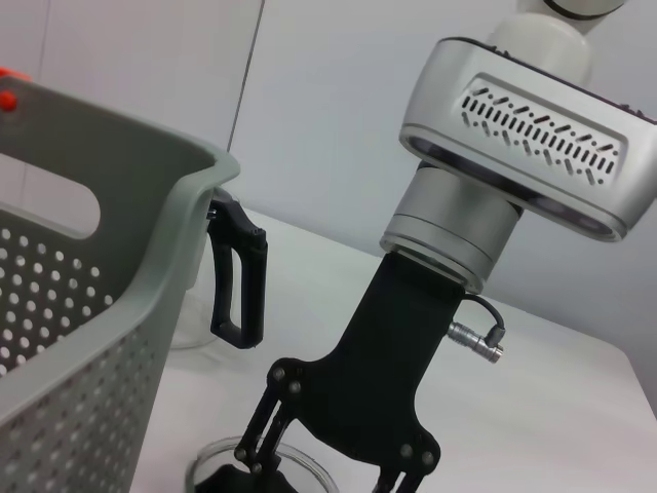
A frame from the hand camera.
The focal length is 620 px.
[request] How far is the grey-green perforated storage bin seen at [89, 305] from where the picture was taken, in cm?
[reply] 29.4 centimeters
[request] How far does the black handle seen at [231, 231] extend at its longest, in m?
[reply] 0.110 meters
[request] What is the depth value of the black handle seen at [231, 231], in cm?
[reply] 44.4 centimeters
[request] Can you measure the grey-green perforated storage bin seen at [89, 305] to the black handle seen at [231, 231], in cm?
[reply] 16.1 centimeters
